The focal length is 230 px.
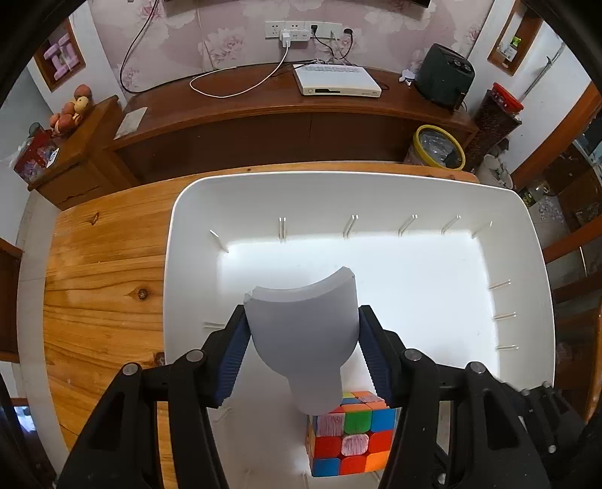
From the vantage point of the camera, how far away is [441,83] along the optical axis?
0.678 metres

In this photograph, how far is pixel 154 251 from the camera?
7.62 inches

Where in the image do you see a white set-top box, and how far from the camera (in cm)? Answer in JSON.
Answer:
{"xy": [335, 81], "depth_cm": 69.4}

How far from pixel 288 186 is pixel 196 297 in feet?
0.298

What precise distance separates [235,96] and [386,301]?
33.59 inches

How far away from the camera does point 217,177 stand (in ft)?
0.409

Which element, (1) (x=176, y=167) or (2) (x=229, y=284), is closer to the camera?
(2) (x=229, y=284)

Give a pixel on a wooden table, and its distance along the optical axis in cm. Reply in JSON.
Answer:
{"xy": [105, 271], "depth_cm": 18.1}

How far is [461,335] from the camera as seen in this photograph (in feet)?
0.607

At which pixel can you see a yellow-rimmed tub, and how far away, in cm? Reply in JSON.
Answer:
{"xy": [438, 147], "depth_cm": 79.7}

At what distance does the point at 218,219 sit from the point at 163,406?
176 mm

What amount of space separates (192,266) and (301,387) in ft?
0.311

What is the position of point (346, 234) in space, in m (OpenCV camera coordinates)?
(0.040, -0.016, 0.206)

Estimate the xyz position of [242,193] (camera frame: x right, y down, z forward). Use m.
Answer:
(-0.038, -0.037, 0.141)

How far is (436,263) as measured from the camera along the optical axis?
0.209 m

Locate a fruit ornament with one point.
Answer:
[72,109]

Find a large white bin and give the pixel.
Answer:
(534, 263)

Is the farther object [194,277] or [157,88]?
[157,88]

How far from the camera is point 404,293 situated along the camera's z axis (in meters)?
0.196

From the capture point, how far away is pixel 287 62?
0.800 metres

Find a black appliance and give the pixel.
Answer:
[444,75]

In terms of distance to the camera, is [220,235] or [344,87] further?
[344,87]

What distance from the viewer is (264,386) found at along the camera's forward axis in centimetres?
16.1
